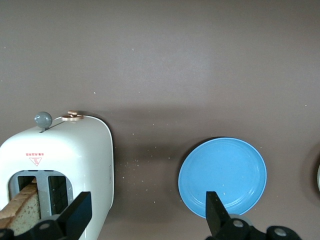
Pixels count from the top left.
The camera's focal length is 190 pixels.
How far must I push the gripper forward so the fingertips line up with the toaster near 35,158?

97 mm

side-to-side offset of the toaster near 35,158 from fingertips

Left: 161 mm

